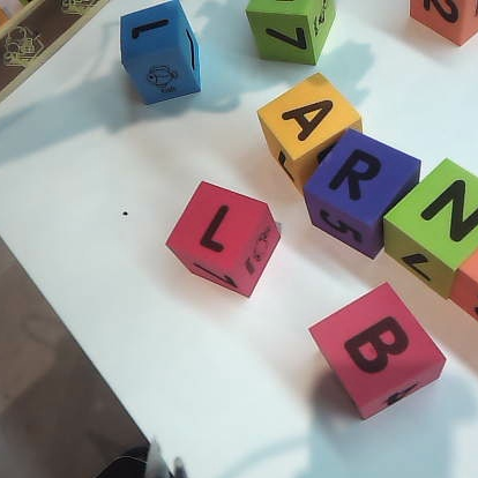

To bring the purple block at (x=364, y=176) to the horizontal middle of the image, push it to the left.
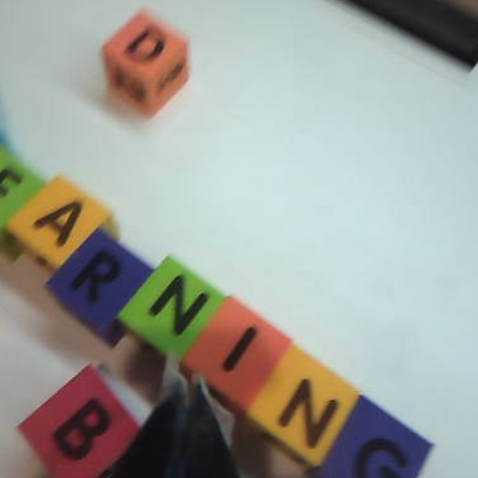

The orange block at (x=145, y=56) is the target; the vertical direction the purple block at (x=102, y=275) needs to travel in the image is up.
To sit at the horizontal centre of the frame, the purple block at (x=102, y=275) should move right.
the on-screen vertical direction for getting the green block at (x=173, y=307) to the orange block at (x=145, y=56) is up
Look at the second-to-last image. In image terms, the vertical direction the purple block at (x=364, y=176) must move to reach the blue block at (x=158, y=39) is up.
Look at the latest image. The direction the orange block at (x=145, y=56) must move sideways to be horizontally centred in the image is right.
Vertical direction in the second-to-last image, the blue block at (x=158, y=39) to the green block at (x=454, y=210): down.
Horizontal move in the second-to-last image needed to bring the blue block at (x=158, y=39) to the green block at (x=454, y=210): right.
